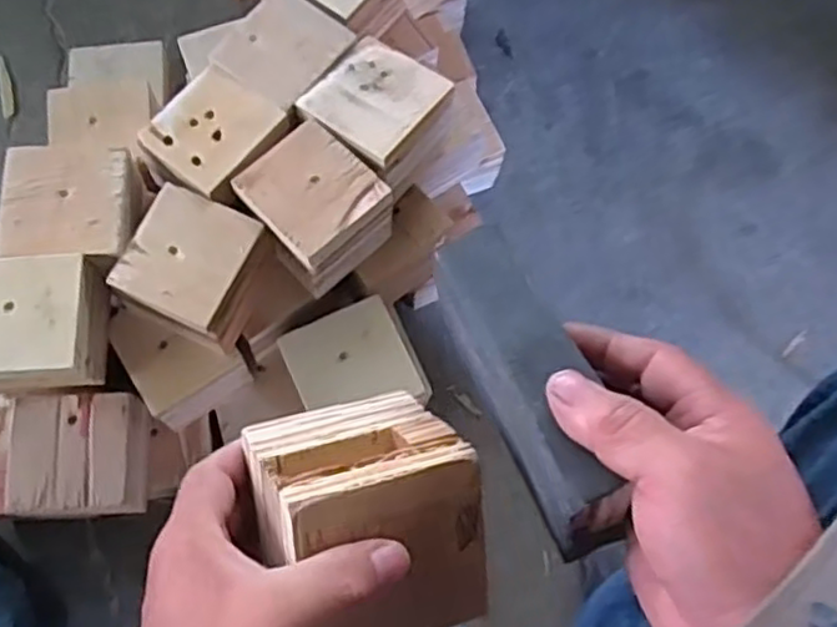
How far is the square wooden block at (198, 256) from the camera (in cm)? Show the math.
Edge pixels: (116, 263), (245, 324)
True size ≈ 11.3 cm
Apparent size = sqrt((245 - 116)^2 + (324 - 263)^2) = 143 px
Focal length ≈ 810 px
Distance = focal length * true size / apparent size = 810 * 11.3 / 143 = 64.0 cm
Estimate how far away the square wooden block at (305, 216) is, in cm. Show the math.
Edge pixels: (272, 147), (365, 259)
True size ≈ 11.7 cm
Apparent size = sqrt((365 - 272)^2 + (259 - 147)^2) = 146 px
Distance = focal length * true size / apparent size = 810 * 11.7 / 146 = 64.9 cm
